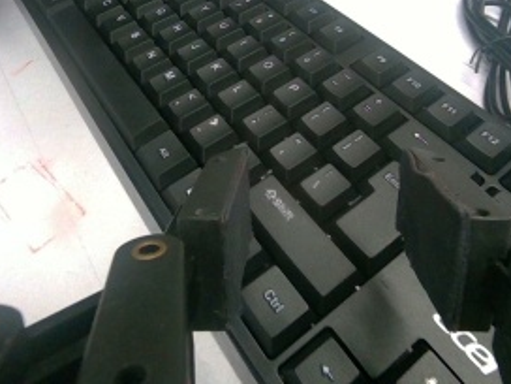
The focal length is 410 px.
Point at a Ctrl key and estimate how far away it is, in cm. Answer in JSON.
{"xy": [277, 313], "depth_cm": 12.0}
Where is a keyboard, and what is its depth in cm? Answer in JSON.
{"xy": [215, 63], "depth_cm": 18.4}
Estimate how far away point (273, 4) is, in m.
0.21
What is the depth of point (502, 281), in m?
0.07
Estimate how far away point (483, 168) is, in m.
0.15
